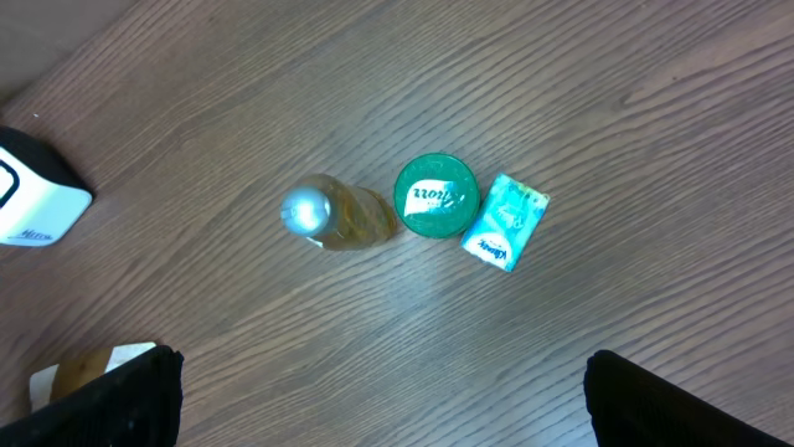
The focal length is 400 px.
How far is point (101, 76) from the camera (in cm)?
45.8
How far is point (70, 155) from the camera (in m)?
0.464
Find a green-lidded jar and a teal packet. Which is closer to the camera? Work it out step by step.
Green-lidded jar: at (436, 196), depth: about 29.7 cm
Teal packet: at (508, 222), depth: about 34.6 cm
Depths: 29.7 < 34.6
Answer: green-lidded jar
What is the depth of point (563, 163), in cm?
36.5
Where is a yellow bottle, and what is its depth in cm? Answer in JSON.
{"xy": [335, 214], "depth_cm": 24.0}
